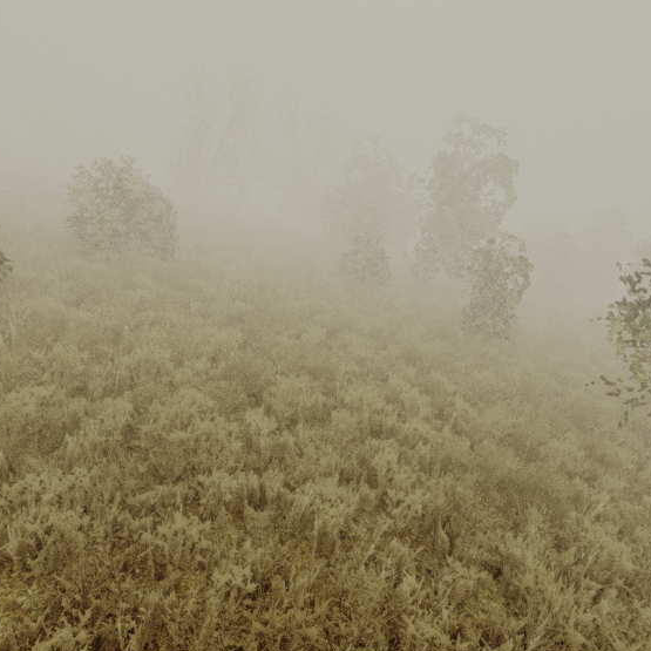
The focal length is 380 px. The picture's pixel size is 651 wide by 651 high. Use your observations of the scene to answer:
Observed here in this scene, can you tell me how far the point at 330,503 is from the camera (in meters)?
3.62

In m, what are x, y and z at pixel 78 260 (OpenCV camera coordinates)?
(-6.02, -1.60, 9.33)

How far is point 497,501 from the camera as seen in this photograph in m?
4.65

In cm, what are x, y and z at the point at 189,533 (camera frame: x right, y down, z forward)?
(-110, 168, 319)

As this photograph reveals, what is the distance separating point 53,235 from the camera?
425 inches

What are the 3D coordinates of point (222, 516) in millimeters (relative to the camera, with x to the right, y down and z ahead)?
(-976, 1817, 3724)

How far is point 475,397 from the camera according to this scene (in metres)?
6.86

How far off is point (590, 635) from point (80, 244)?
12215mm

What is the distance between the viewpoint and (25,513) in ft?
10.1

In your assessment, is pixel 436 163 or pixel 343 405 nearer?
pixel 343 405

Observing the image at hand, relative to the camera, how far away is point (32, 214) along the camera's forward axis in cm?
1451

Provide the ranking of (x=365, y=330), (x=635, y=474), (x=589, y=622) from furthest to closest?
1. (x=365, y=330)
2. (x=635, y=474)
3. (x=589, y=622)

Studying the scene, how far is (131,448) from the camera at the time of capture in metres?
4.44

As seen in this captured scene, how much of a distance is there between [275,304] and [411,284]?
31.8 ft

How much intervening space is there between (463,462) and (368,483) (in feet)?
4.06

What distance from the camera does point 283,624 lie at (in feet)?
8.94

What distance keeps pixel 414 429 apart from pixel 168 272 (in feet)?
24.1

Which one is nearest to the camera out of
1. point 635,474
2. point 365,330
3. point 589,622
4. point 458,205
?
point 589,622

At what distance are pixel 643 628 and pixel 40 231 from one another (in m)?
14.5

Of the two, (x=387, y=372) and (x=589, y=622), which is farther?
(x=387, y=372)

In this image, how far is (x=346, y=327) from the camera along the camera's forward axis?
29.0 feet

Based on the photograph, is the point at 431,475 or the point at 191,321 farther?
the point at 191,321
